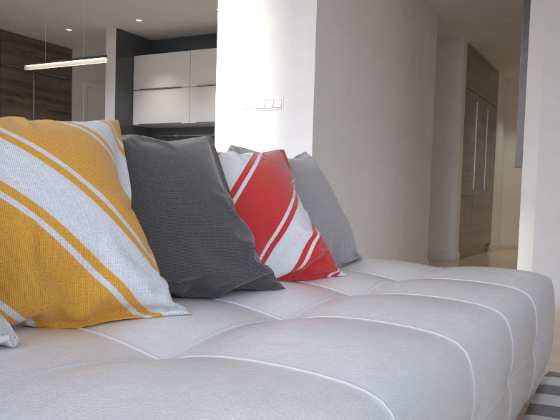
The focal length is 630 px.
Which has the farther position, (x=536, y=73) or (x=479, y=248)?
(x=479, y=248)

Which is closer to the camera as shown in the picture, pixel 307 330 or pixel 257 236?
pixel 307 330

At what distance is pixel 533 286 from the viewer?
2052 millimetres

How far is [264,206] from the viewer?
5.82 feet

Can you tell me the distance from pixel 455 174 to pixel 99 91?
494 cm

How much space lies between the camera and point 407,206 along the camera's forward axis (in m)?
5.62

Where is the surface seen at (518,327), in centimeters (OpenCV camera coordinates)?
(63, 31, 163)

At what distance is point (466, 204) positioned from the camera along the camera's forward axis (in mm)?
7507

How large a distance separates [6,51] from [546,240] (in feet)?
21.1

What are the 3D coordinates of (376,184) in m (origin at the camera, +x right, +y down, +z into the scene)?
(0.76, -0.20, 4.95)

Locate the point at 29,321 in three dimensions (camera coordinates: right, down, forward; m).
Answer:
(-0.43, 0.19, 1.09)

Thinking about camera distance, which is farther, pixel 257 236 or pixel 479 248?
pixel 479 248

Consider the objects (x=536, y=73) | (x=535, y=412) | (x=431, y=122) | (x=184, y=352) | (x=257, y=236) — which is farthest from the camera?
(x=431, y=122)

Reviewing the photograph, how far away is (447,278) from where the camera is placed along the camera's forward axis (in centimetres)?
204

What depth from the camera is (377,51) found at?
4871 mm

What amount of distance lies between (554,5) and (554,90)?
0.52 meters

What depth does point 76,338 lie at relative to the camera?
1.05 m

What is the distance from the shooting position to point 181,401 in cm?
71

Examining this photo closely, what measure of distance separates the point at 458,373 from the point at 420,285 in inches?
27.4

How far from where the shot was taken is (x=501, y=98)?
29.5 ft

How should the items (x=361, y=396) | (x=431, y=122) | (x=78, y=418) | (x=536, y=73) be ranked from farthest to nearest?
(x=431, y=122) > (x=536, y=73) > (x=361, y=396) > (x=78, y=418)

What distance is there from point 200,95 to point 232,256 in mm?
5720

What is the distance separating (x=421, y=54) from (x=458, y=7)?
25.3 inches
